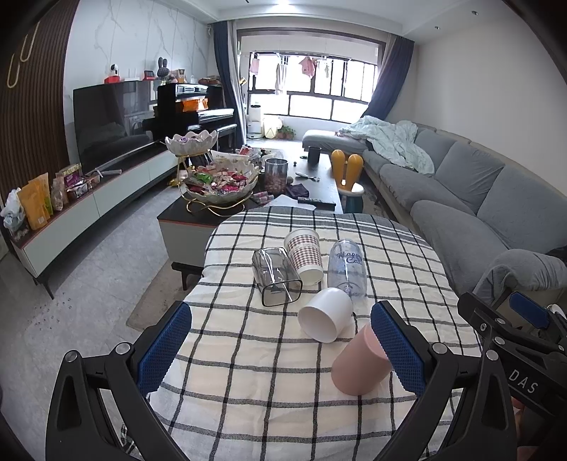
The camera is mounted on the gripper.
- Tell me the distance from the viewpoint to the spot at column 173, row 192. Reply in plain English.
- Close to 1.894 m.
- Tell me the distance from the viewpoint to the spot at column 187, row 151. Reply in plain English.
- Close to 0.635 m.
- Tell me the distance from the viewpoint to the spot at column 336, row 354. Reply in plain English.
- Close to 0.288 m.
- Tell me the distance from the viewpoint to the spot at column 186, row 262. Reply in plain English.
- Close to 0.839 m.
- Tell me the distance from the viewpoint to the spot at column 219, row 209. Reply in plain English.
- Close to 0.782 m.
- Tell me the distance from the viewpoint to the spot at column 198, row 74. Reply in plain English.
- Close to 2.443 m.
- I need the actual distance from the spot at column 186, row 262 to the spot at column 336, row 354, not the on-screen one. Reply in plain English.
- Estimated: 0.730 m.
